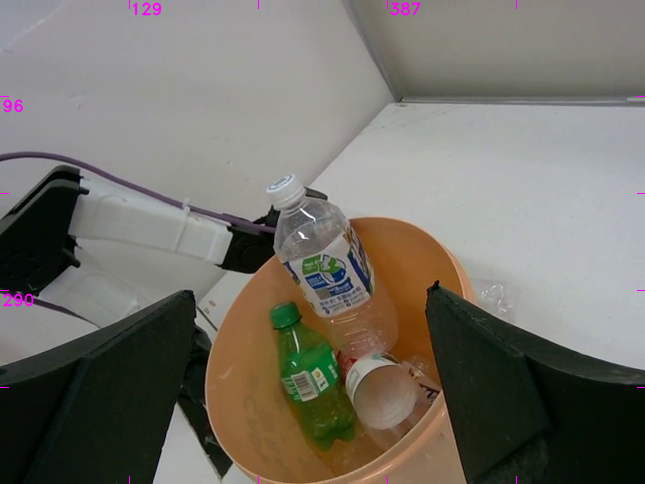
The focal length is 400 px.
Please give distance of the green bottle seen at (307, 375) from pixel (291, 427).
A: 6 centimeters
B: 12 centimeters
A
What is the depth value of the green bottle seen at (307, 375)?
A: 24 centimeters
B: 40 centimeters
B
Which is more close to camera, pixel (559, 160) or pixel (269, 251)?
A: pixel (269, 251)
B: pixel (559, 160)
A
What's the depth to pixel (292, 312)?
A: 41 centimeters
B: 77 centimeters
A
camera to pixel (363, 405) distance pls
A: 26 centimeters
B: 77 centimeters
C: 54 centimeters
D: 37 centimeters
D
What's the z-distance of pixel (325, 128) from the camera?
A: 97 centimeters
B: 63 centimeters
A
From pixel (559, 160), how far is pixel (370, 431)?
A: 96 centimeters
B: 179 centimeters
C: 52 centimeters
C
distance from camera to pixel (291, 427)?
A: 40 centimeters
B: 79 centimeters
A
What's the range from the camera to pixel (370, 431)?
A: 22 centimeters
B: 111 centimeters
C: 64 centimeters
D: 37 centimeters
D
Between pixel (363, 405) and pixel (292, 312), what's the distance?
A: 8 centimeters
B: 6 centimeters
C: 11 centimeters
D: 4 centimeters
C
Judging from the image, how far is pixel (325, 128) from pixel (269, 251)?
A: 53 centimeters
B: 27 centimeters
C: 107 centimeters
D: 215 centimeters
A
